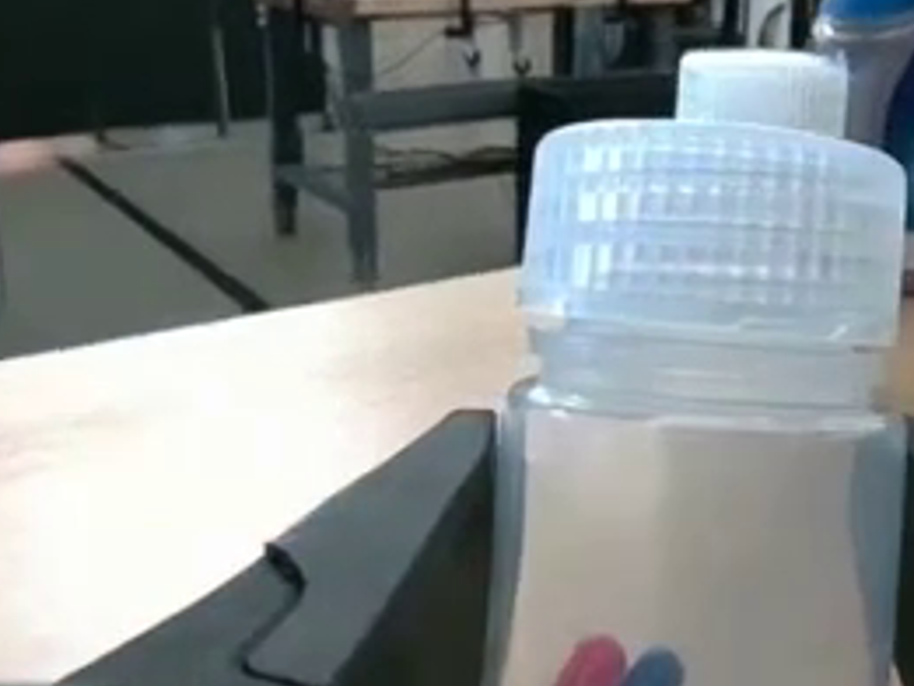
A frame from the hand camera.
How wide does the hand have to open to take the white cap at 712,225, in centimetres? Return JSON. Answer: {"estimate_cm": 1.8}
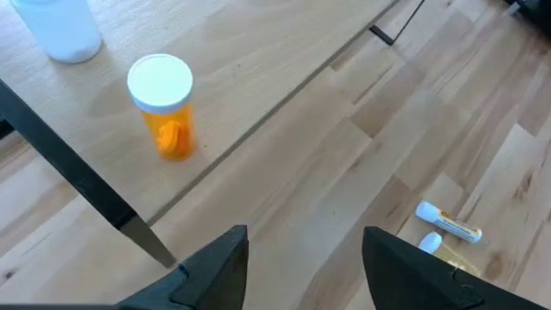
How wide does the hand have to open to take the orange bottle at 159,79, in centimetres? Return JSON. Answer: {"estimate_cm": 2.1}
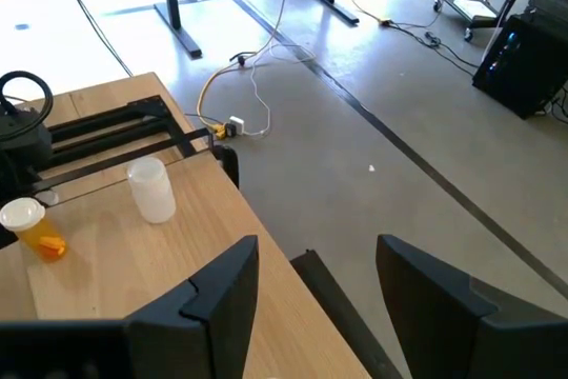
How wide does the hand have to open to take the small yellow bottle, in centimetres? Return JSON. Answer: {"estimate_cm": 2.7}
